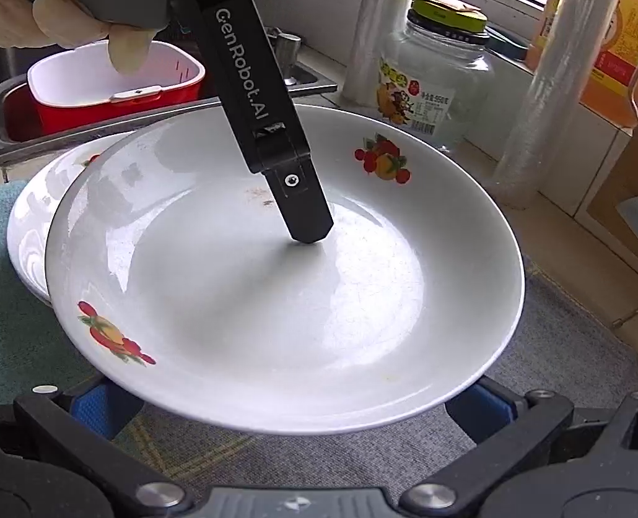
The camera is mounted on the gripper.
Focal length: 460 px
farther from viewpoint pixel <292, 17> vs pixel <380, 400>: pixel <292, 17>
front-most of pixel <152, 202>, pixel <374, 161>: pixel <152, 202>
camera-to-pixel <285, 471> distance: 19.8 cm
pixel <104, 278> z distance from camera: 13.9 cm
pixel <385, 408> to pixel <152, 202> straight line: 12.1 cm
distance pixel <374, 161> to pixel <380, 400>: 12.7 cm
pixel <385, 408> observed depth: 11.0 cm
